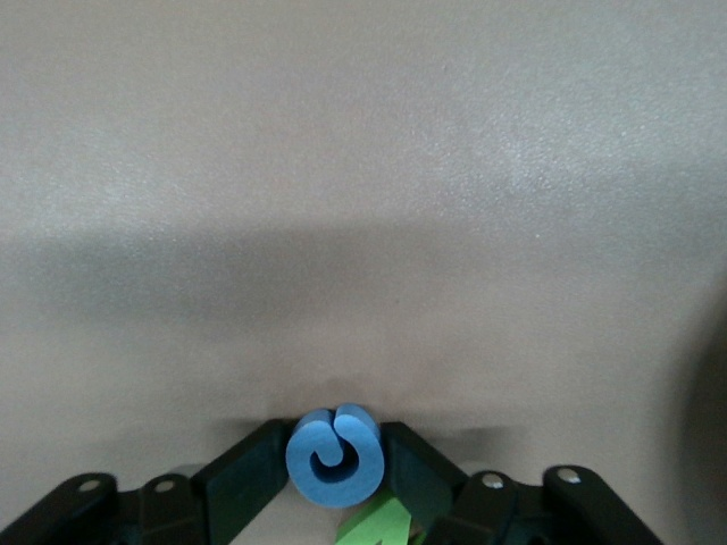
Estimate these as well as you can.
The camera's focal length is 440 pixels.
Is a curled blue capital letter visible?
yes

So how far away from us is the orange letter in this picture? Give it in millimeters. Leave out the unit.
orange letter not visible

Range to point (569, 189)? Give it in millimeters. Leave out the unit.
133

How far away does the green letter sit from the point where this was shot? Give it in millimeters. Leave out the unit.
142

